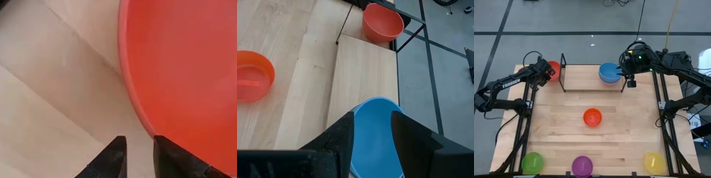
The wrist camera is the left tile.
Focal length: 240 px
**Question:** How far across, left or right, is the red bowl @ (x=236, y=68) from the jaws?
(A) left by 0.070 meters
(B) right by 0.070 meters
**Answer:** B

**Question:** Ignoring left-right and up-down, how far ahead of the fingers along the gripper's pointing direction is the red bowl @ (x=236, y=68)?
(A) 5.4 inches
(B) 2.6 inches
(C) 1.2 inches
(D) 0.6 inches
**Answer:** B

